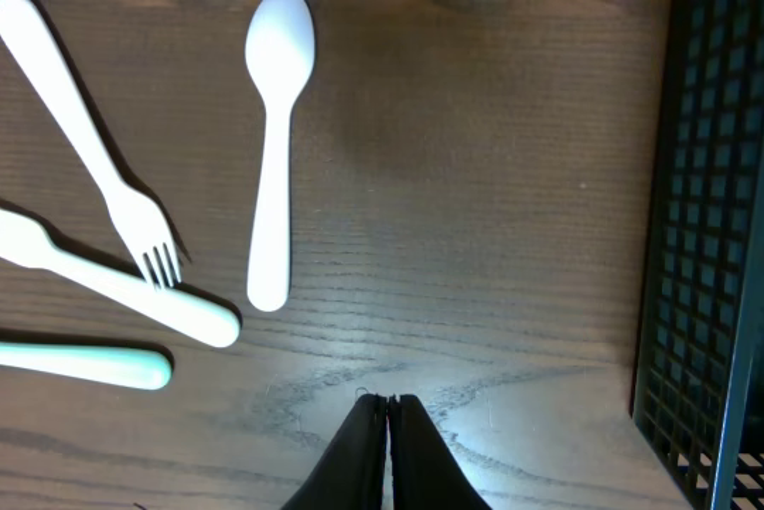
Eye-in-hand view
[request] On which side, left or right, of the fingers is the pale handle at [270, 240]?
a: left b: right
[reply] a
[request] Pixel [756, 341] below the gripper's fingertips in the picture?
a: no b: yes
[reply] a
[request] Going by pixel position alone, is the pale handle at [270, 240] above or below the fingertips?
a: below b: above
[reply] b
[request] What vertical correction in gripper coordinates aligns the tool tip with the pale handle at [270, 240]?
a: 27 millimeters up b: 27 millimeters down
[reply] b
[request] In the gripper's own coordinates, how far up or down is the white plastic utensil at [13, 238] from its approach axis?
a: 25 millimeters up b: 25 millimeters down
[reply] b
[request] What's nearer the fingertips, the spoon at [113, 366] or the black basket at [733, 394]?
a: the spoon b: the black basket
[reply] b
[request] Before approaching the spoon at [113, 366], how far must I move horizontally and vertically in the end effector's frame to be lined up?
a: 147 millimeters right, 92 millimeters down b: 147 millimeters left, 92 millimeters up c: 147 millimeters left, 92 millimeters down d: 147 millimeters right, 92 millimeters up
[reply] c
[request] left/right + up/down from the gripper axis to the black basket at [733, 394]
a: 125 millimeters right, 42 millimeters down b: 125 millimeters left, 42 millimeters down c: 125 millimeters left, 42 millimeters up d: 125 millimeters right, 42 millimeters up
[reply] a
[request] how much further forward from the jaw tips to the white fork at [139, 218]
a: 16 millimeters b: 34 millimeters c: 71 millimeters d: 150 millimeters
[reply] d
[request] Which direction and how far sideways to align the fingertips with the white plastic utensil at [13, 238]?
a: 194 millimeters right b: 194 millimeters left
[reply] b
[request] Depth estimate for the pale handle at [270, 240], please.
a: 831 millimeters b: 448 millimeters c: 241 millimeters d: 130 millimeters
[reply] c
